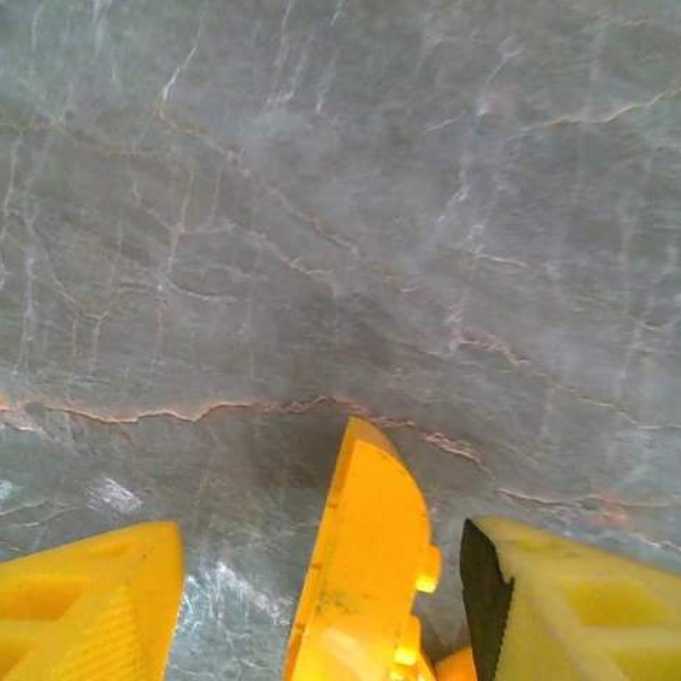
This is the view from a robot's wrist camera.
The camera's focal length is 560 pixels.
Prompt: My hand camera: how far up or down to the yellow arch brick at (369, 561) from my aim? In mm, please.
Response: Target offset 15 millimeters down.

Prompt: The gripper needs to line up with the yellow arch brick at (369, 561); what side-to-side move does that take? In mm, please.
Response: Maybe 11 millimeters right.

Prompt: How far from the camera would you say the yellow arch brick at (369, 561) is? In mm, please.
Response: Estimated at 110 millimeters.

